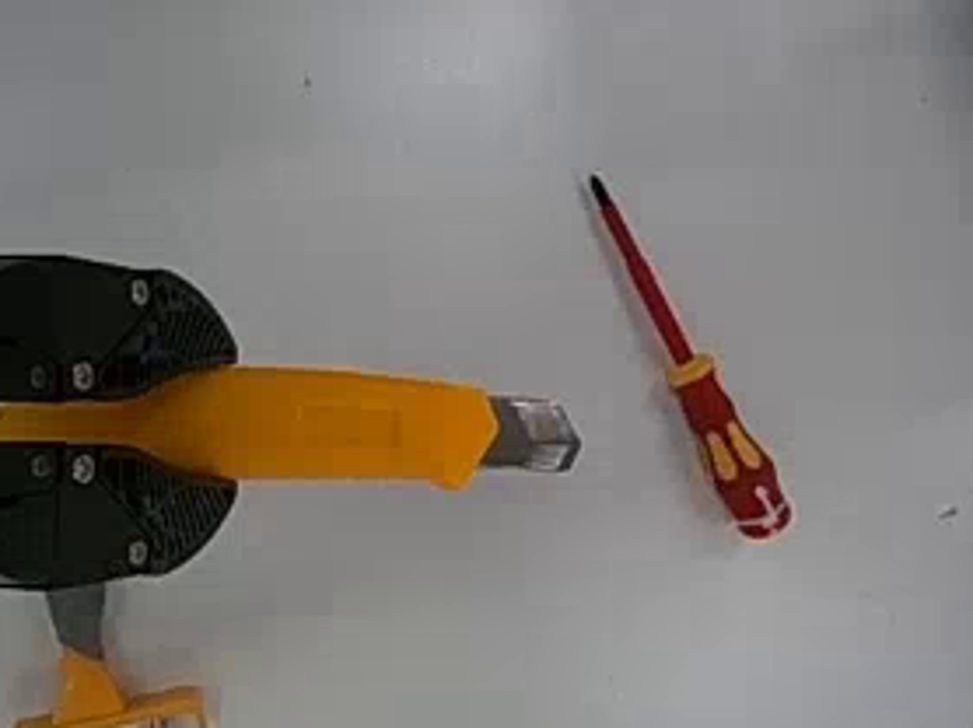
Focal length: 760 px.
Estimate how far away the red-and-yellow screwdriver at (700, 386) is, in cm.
37.3
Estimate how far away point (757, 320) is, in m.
0.41
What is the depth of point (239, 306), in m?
0.30
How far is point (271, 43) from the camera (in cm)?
30.8
